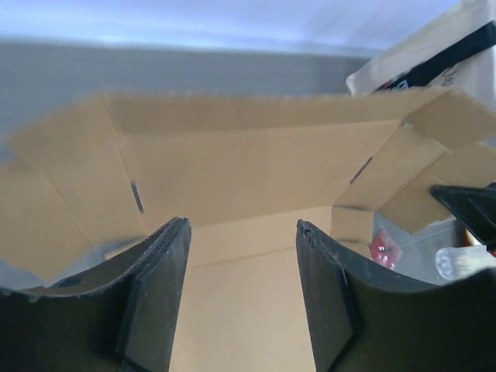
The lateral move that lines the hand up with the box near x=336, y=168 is 4.4 in right.
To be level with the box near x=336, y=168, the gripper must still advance 6.7 in.
